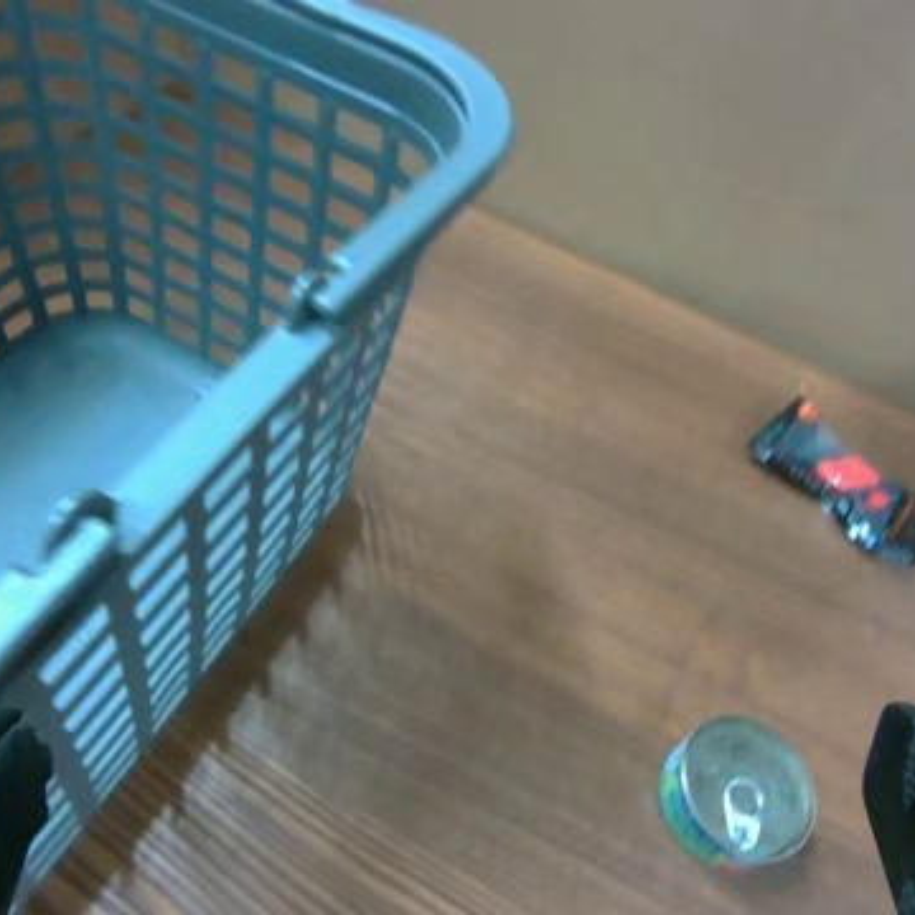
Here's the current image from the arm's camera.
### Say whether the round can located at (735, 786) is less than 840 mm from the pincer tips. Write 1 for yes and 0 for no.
1

